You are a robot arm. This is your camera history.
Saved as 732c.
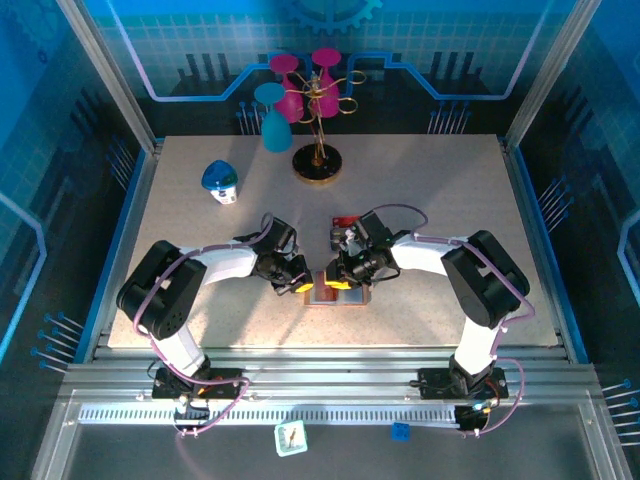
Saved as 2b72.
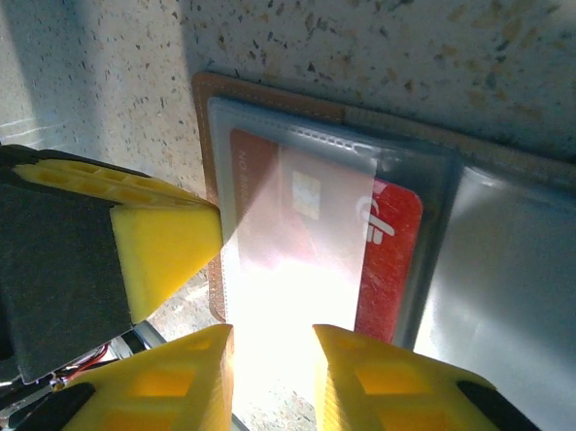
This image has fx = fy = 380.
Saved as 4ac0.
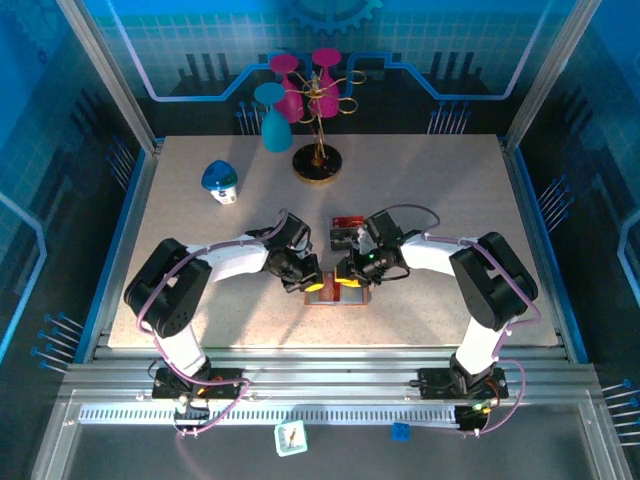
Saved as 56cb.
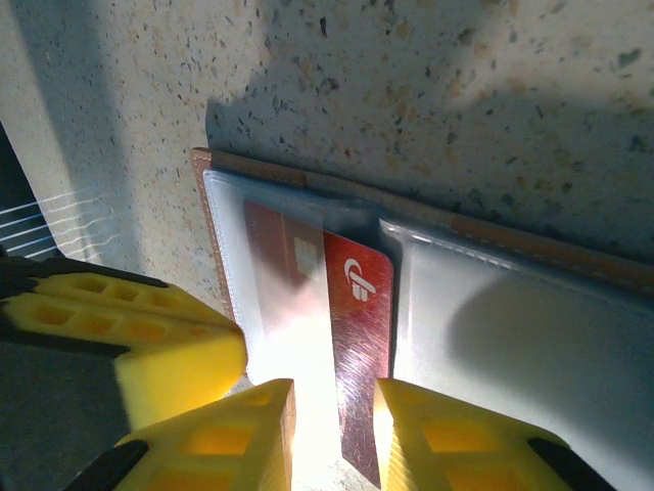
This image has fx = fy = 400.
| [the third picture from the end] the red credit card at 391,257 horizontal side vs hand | Right. |
